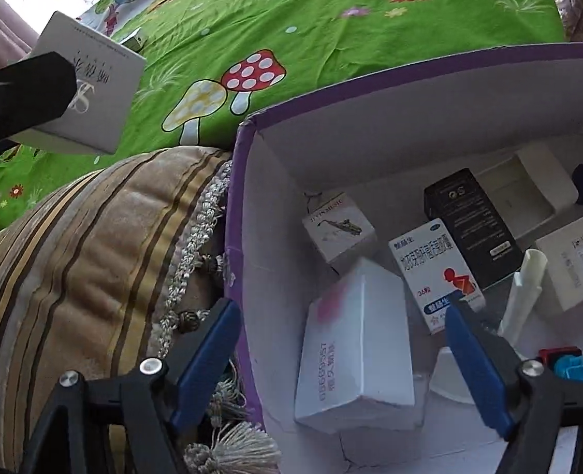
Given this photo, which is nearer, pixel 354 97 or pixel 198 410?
pixel 198 410

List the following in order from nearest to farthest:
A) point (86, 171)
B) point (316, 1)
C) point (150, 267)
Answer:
point (150, 267)
point (316, 1)
point (86, 171)

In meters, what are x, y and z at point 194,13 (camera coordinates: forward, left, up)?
(0.337, 0.144, 0.291)

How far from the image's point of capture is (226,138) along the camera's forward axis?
0.216 metres

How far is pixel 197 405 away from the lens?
79mm

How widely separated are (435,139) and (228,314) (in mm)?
198

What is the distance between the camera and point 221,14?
299 mm

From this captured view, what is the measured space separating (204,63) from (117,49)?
21.0cm

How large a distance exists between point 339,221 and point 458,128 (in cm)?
11.5

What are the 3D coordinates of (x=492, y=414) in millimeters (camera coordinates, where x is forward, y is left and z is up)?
(62, -50, -48)

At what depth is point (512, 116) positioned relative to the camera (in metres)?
0.189

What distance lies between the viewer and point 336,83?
18.5 cm

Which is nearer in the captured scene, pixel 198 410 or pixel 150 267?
pixel 198 410

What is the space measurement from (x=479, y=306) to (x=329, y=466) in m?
0.144

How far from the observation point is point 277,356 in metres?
0.171

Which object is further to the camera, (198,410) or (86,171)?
(86,171)

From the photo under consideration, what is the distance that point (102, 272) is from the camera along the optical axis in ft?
0.404

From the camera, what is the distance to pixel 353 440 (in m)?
0.202

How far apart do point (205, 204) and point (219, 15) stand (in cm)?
27.0

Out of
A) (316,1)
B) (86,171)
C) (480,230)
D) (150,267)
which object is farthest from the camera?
(86,171)

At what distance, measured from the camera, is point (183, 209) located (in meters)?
0.168

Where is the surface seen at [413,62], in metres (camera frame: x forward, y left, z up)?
(0.158, -0.069, 0.103)

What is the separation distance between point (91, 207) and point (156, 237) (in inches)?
1.81
